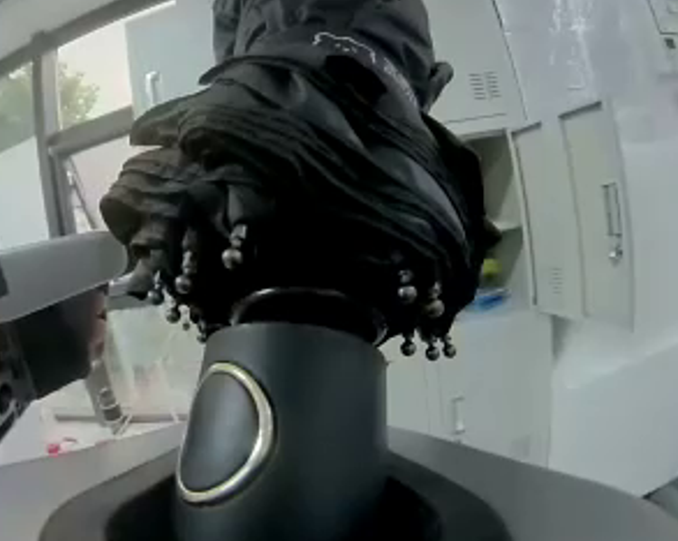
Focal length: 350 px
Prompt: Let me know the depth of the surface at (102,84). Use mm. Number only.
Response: 1346

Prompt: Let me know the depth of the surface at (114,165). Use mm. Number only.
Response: 1462

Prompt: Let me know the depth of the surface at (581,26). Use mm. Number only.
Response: 746

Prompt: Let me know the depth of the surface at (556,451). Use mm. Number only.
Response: 847

